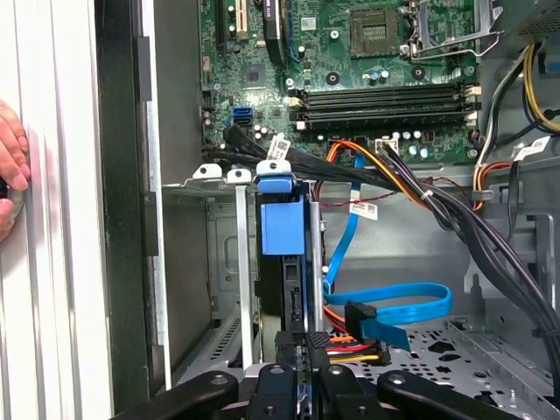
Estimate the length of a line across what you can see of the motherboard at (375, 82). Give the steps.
Physical span ≈ 24.3 cm
Edge pixels: (202, 82), (476, 82)
Span in the image = 476 − 202 = 274 px
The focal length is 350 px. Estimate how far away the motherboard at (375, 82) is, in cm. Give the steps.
Depth = focal length × physical span ÷ span in the image = 350 × 24.3 ÷ 274 = 31.0 cm
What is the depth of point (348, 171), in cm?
25.7
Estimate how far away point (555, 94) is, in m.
0.30
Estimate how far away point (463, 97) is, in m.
0.29
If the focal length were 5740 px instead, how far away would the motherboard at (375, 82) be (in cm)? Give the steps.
Depth = focal length × physical span ÷ span in the image = 5740 × 24.3 ÷ 274 = 509.1 cm
